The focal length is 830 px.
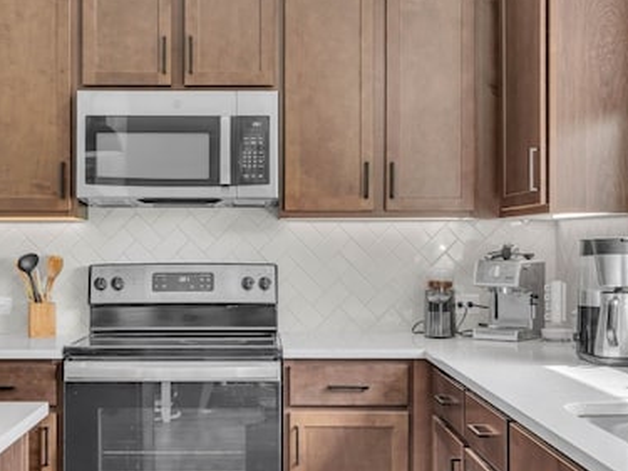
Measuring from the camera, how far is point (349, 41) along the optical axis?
3.22 metres

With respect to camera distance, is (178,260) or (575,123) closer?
(575,123)

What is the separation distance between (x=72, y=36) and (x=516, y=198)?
1.77 m

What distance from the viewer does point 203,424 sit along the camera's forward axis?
2.87 metres

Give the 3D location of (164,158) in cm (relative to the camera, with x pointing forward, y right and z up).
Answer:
(315, -57, 29)

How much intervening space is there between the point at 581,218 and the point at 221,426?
5.14ft

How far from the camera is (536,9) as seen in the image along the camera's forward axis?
283cm

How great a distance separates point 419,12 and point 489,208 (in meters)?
0.80

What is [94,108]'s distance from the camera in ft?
10.2

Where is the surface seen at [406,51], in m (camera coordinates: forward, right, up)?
(3.24, 0.35, 0.71)

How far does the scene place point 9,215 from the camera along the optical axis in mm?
3162

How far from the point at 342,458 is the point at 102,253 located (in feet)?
4.43

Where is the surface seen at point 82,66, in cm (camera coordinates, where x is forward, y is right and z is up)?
(316, -88, 64)

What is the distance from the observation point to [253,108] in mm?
3164

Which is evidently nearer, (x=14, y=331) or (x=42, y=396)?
(x=42, y=396)

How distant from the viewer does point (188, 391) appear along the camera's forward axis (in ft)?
9.43

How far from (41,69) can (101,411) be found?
1317 millimetres

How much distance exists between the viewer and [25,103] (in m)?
3.15

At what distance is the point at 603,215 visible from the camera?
2.92 meters

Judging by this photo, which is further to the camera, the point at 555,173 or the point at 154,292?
the point at 154,292

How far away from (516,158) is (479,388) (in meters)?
1.10
